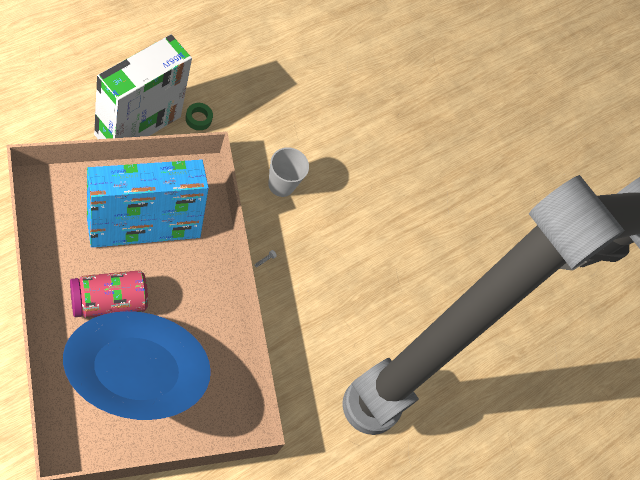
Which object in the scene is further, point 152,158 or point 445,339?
point 152,158

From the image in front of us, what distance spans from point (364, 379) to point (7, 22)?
994 mm

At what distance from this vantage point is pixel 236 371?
70.77 inches

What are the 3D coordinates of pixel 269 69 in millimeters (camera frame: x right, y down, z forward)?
(-104, -350, 2081)

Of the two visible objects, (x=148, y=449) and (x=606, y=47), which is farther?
(x=606, y=47)

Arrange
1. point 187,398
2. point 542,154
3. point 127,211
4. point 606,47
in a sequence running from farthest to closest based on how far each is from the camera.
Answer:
point 606,47 > point 542,154 > point 127,211 > point 187,398

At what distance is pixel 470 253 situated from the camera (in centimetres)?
200.8

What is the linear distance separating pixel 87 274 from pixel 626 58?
1312mm

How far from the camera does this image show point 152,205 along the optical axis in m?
1.75

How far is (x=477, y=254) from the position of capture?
6.596ft

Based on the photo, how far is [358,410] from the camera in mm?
1785

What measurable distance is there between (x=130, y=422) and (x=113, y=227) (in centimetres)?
34.1

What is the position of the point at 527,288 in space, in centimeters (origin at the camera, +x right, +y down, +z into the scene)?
(27.7, 6.5, 135.2)

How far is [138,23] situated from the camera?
2.06m

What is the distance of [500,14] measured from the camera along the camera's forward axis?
2.28 metres

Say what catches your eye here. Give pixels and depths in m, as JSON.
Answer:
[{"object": "jar", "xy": [109, 293], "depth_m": 1.729}, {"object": "box", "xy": [146, 202], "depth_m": 1.744}]

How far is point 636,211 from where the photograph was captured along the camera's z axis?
1.39 meters

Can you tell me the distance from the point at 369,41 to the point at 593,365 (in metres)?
0.82
